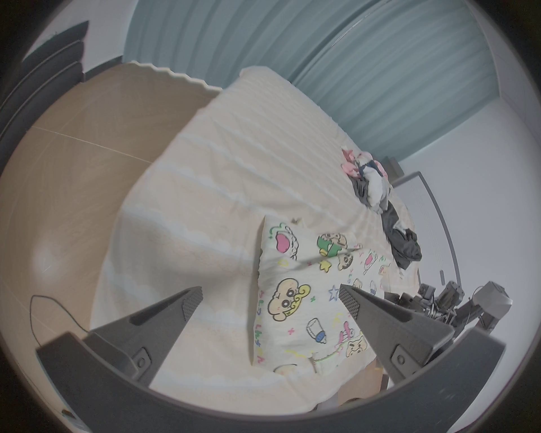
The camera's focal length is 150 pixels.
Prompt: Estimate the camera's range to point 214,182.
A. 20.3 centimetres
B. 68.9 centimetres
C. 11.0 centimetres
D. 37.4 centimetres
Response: A

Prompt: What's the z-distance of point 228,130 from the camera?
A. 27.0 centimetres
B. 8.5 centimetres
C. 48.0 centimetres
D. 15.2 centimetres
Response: A

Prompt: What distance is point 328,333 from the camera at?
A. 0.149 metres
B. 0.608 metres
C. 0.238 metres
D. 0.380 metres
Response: A

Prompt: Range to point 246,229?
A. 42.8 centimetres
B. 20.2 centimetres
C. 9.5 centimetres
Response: B

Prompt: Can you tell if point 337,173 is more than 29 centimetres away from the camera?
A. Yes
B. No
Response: A

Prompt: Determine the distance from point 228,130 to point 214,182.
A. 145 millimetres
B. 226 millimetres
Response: A

